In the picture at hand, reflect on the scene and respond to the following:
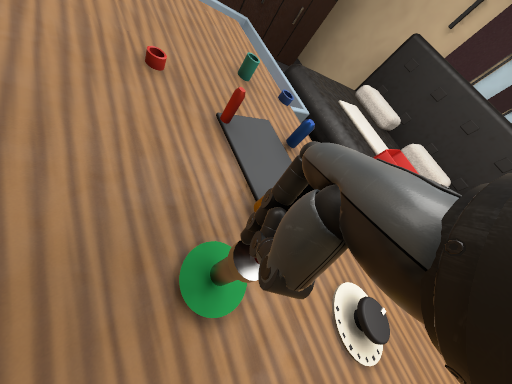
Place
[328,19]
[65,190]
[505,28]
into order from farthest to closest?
[328,19]
[505,28]
[65,190]

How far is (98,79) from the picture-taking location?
286 mm

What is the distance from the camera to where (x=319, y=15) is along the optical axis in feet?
9.085

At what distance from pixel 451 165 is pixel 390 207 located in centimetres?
295.4

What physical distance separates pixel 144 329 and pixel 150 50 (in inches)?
16.41

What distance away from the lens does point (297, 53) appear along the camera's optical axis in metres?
3.176

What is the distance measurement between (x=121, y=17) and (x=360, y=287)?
671 mm

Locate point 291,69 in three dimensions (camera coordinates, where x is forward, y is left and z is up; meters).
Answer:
(1.857, -0.326, 1.126)

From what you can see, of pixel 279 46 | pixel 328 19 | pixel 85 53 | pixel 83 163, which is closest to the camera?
pixel 83 163

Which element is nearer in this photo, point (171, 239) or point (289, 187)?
point (289, 187)

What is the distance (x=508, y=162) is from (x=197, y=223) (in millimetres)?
2916

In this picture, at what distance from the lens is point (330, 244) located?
8.3 centimetres

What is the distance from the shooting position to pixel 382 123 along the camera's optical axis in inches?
85.40

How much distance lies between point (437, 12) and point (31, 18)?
3779mm

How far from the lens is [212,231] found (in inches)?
10.39

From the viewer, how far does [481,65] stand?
216.6 centimetres

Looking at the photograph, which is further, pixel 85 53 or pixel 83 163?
pixel 85 53

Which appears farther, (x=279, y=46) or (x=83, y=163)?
(x=279, y=46)

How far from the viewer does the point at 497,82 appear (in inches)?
83.96

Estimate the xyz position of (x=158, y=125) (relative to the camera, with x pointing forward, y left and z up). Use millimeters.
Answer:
(302, 146, 100)

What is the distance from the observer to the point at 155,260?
213mm

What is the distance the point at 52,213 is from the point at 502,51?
358.3cm

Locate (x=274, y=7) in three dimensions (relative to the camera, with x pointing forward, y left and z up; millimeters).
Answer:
(2438, -223, 2227)
